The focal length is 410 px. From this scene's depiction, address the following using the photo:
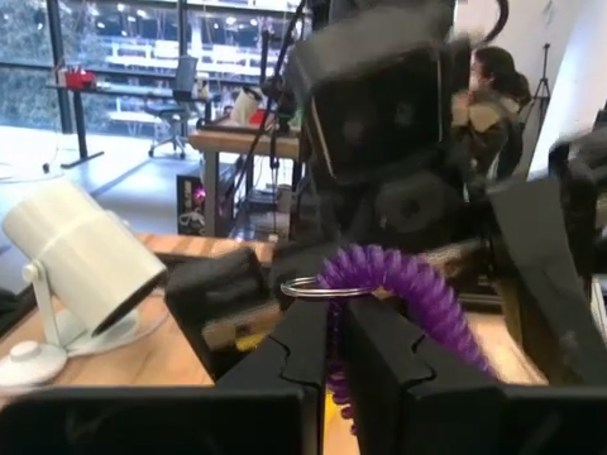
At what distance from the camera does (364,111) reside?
13.8cm

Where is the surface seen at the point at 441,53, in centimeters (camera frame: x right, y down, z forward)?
(4.4, -5.5, 13.1)

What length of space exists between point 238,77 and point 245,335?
3892 mm

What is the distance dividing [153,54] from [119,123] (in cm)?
80.1

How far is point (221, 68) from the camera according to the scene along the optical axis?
383.3cm

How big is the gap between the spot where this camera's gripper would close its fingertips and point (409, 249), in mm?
55

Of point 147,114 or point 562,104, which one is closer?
point 562,104

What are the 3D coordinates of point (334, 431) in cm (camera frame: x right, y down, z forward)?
(2.9, 19.3, 38.4)

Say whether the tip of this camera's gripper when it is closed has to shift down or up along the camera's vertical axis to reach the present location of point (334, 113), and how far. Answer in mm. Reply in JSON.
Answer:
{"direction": "up", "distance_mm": 58}

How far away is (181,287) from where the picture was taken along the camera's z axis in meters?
0.151

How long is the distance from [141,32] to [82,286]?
418.3cm

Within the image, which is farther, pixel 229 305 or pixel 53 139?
pixel 53 139

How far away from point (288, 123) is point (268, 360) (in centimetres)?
183.5

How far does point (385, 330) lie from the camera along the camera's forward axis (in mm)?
77

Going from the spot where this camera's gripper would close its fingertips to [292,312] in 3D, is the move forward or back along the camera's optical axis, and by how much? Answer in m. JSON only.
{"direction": "back", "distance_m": 0.024}

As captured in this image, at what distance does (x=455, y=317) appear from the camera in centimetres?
9.9

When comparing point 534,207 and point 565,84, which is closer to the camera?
point 534,207

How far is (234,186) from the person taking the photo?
256.7 cm

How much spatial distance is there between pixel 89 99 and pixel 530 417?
189.93 inches

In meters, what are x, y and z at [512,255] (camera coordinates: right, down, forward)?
(0.060, 0.008, 0.118)

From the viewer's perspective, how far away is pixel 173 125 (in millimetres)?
4209

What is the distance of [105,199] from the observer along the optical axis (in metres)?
3.232

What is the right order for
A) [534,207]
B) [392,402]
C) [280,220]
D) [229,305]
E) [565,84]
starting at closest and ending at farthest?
[392,402] < [534,207] < [229,305] < [280,220] < [565,84]

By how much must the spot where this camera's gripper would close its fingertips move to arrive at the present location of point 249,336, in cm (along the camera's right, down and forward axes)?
(-3.0, 2.2, 4.8)

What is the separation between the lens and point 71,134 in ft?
14.004

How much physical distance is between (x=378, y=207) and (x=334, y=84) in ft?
0.156

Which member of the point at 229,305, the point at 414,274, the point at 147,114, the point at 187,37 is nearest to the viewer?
the point at 414,274
